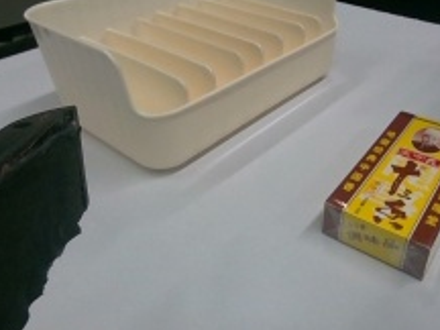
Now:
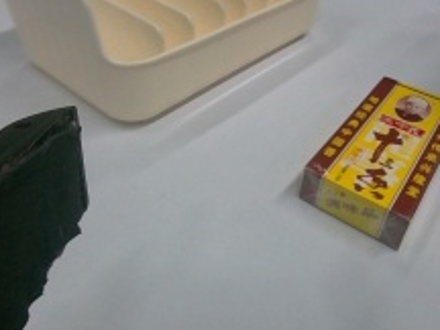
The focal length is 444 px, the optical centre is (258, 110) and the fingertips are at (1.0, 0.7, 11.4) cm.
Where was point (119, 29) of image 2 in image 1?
[146, 85]
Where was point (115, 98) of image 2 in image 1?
[146, 148]
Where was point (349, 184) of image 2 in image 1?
[368, 216]
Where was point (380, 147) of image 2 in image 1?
[398, 179]
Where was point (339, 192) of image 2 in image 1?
[359, 225]
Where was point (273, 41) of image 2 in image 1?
[293, 85]
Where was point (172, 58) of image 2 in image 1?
[196, 107]
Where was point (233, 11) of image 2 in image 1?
[251, 60]
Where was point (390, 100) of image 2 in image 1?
[406, 134]
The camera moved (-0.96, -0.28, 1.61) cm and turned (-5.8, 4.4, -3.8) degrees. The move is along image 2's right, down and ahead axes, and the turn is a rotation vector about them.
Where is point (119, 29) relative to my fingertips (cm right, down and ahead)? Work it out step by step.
In image 1: (146, 85)
Lens distortion: small
With the camera's turn undone = (146, 85) rotated by (5.8, -4.4, 3.8) degrees = (111, 30)
Parallax in x = 111 - 119 = -8 px, too small to triangulate
Estimated depth ≈ 28.4 cm
Right of the camera = (x - centre x) × depth / focal length = (119 - 258) × 28.4 / 444 = -8.9 cm
Down from the camera = (y - centre y) × depth / focal length = (29 - 110) × 28.4 / 444 = -5.2 cm
From the fingertips = (right, down, depth) - fingertips = (-8.9, -5.2, 28.4) - (1.0, 0.7, 11.4) = (-9.9, -5.9, 17.0) cm
Would closing now pinch that exact spot? no
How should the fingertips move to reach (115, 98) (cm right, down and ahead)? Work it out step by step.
In image 1: (146, 148)
Lens distortion: small
With the camera's turn undone = (146, 148) rotated by (5.8, -4.4, 3.8) degrees = (108, 95)
Parallax in x = 108 - 115 = -7 px, too small to triangulate
Estimated depth ≈ 26.5 cm
Right of the camera = (x - centre x) × depth / focal length = (115 - 258) × 26.5 / 444 = -8.5 cm
Down from the camera = (y - centre y) × depth / focal length = (98 - 110) × 26.5 / 444 = -0.7 cm
From the fingertips = (right, down, depth) - fingertips = (-8.5, -0.7, 26.5) - (1.0, 0.7, 11.4) = (-9.5, -1.4, 15.1) cm
Would closing now pinch that exact spot? no
